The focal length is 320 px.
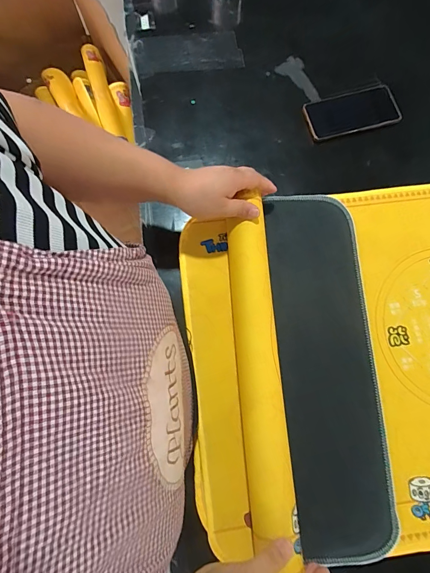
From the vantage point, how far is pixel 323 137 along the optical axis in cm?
57.1

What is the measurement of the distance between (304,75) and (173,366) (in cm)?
61.6

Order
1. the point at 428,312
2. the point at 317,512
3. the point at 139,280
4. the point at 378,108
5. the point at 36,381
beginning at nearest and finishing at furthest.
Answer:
the point at 36,381 < the point at 139,280 < the point at 317,512 < the point at 428,312 < the point at 378,108

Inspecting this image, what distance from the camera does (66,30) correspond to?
114.1cm

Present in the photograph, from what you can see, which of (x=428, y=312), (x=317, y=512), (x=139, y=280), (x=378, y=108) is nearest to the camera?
(x=139, y=280)

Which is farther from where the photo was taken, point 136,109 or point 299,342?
point 136,109

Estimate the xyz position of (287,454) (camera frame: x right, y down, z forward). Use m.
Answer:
(0.088, 0.203, 0.382)

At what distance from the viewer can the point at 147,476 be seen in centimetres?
23.0

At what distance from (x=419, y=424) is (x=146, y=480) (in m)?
0.40

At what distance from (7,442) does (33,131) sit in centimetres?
32.6

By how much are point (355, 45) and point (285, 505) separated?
0.81m

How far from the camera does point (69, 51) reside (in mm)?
1218

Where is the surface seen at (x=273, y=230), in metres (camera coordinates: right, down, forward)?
(0.092, -0.088, 0.496)

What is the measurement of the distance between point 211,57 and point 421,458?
30.01 inches

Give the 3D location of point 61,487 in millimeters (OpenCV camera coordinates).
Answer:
(-86, 113, 177)

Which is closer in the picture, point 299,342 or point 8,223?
point 8,223

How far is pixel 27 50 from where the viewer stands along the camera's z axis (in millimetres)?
1156

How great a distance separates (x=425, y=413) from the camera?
1.454 feet

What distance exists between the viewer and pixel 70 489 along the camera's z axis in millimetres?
181

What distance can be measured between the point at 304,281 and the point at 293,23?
52.0 cm

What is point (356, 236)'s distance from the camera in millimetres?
494

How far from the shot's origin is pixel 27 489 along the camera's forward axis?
0.534 ft

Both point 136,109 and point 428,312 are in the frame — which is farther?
point 136,109
